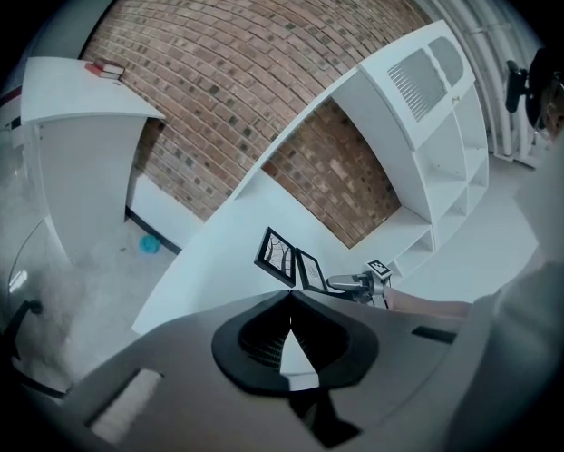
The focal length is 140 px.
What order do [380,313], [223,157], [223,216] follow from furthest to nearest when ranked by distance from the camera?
[223,157] → [223,216] → [380,313]

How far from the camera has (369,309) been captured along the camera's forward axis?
0.213 feet

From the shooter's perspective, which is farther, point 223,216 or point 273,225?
point 273,225

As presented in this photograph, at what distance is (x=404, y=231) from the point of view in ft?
1.807

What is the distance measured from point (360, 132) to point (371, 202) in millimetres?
396

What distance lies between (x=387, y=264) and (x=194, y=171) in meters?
1.074

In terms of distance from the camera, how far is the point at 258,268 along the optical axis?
274 millimetres

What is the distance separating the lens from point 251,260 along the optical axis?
0.274 m

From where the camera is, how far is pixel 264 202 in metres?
0.544

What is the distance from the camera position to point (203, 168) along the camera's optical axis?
608mm

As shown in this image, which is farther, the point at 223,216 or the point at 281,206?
the point at 281,206

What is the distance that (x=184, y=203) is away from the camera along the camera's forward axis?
0.703 metres

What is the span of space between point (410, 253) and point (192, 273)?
3.473 ft

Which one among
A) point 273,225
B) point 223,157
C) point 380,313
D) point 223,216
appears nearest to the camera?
point 380,313

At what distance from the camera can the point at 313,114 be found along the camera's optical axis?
49.6cm

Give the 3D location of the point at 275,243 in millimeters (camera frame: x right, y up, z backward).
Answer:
(-19, -49, -372)

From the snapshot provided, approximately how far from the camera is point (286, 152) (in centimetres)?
58.5

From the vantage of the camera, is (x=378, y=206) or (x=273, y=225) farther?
(x=378, y=206)

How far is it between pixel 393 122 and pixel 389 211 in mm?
633

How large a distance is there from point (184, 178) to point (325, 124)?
2.476ft

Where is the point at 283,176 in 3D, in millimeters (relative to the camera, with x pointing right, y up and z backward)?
(6, 243, -645)

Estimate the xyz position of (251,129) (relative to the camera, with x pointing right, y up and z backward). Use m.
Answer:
(-0.138, 0.431, -0.528)

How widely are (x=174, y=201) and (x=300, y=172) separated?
0.730 meters
